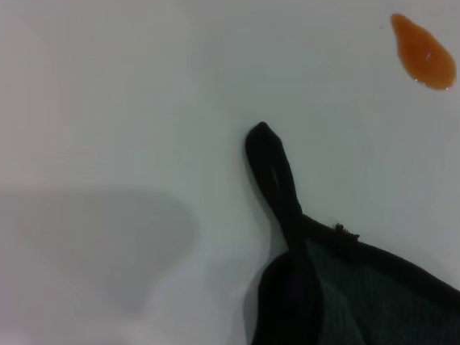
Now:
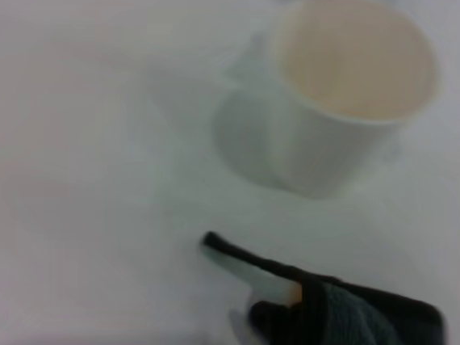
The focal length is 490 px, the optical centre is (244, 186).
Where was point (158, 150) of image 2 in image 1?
out of view
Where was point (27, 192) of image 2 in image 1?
out of view
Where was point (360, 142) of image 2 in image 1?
out of view
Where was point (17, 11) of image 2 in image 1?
out of view
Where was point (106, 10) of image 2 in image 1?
out of view
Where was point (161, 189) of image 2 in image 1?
out of view
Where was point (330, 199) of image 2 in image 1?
out of view
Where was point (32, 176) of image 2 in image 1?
out of view
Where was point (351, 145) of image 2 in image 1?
out of view
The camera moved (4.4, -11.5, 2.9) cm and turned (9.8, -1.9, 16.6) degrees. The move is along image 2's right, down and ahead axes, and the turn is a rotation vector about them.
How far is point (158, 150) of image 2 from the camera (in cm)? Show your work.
Same point in image 1: out of view, so can't triangulate
Estimated depth ≈ 26.3 cm
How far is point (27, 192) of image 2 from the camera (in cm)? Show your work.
Same point in image 1: out of view, so can't triangulate
Estimated depth ≈ 24.3 cm
